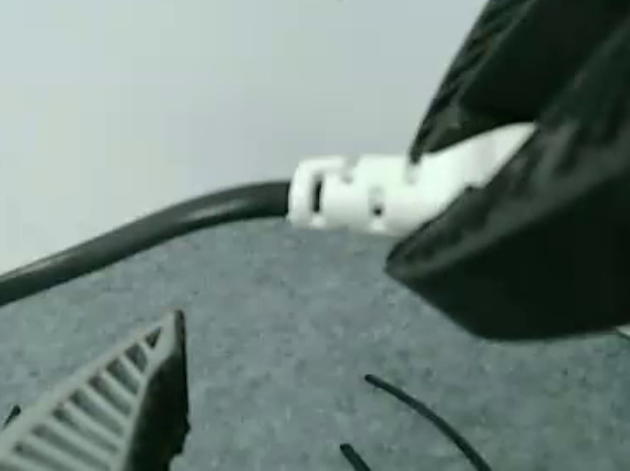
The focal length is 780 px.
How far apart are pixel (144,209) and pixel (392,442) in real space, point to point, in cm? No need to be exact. around 24 cm
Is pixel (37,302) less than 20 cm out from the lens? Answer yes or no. no
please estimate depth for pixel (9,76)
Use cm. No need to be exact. around 43 cm
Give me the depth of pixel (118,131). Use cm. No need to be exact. around 47 cm
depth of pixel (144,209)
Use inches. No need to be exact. around 20 in
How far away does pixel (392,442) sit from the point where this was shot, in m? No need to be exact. around 0.34 m
